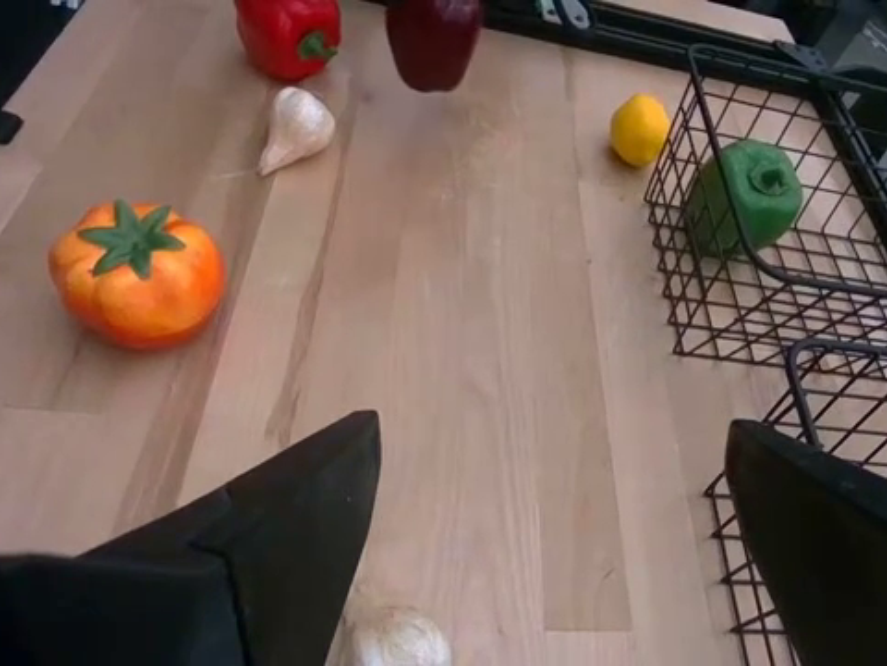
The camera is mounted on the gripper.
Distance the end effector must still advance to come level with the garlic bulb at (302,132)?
The garlic bulb at (302,132): 34.8 cm.

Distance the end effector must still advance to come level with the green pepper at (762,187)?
The green pepper at (762,187): 35.3 cm.

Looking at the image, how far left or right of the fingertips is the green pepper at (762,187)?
17.8 cm to the right, more or less.

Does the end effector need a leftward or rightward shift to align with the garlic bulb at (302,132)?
left

